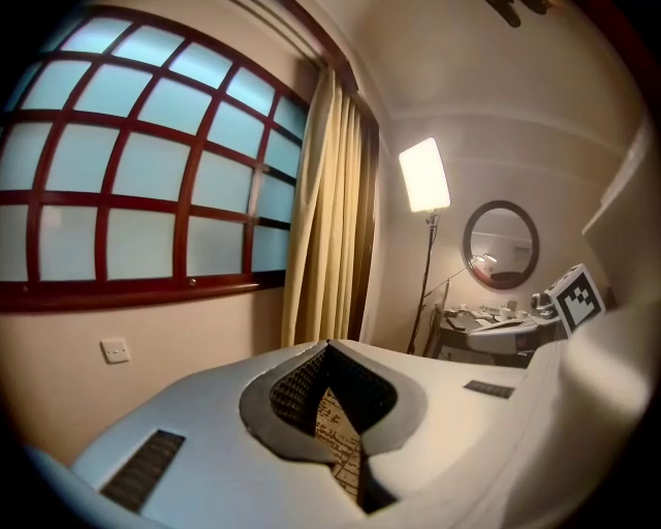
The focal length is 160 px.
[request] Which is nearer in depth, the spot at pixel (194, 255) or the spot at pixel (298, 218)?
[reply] spot at pixel (194, 255)
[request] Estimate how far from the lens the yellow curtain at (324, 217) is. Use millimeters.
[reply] 750
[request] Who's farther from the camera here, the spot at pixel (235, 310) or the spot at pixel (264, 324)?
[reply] spot at pixel (264, 324)
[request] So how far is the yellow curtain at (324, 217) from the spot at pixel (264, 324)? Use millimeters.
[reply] 628
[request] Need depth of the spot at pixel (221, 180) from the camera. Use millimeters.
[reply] 495
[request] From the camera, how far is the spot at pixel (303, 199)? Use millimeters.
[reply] 671
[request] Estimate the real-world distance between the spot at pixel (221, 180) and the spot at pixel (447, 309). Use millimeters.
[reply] 1712
